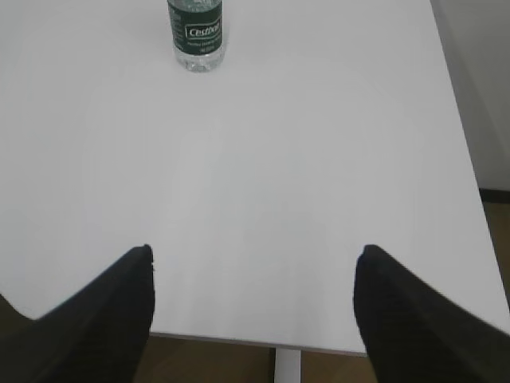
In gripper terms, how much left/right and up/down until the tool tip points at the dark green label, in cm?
Left by 5.3 centimetres; up by 4.1 centimetres.
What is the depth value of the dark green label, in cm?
41.8 centimetres.
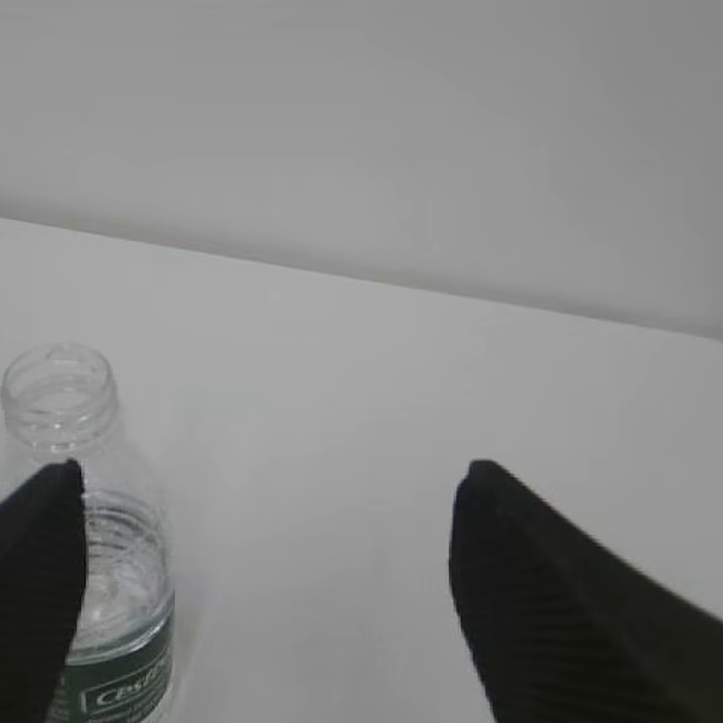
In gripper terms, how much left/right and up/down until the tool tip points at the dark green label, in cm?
Left by 4.7 centimetres; down by 13.6 centimetres.
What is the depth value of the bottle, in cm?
20.4 centimetres.
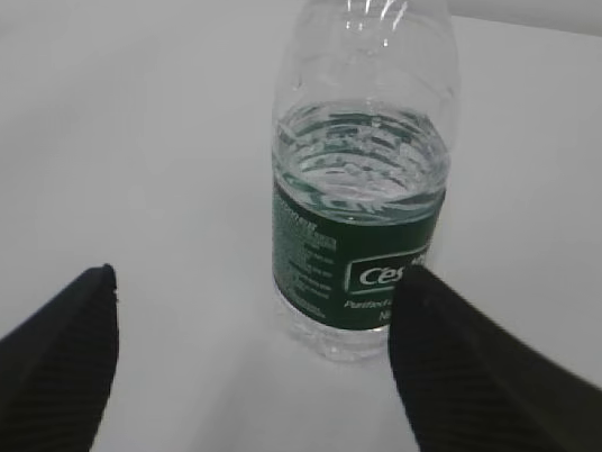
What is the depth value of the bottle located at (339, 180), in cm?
17.3 centimetres.
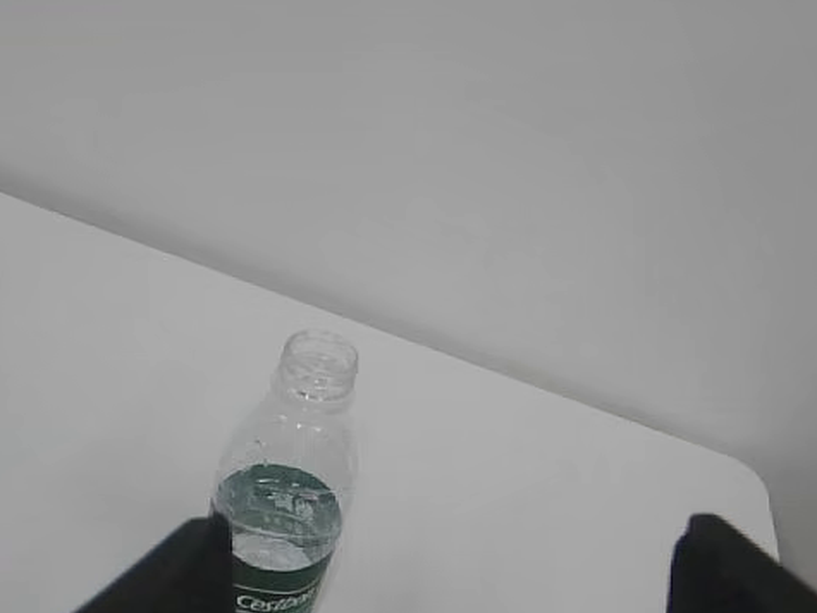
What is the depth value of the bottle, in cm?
34.1 centimetres.
